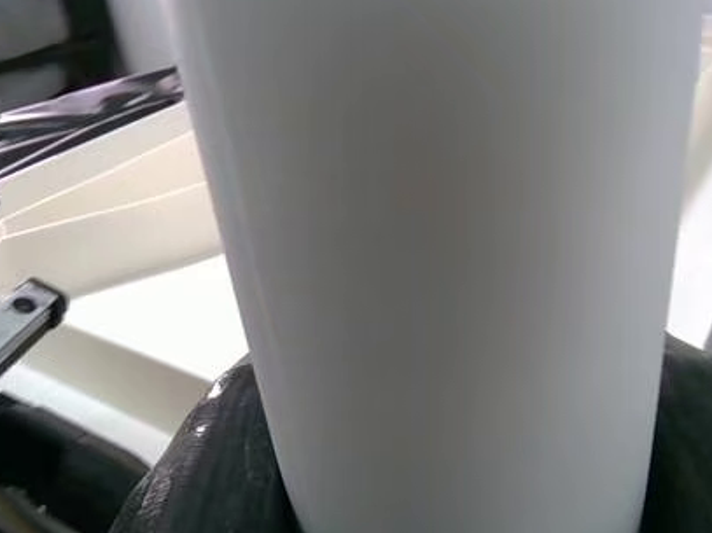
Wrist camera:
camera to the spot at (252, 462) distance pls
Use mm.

Close to 63 millimeters.

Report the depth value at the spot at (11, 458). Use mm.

That's 169 millimeters.

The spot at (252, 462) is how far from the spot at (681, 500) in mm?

Looks like 38 millimeters.

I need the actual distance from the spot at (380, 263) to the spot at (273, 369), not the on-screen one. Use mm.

Close to 14 millimeters.

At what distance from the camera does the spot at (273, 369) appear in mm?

Looks like 59 millimeters.

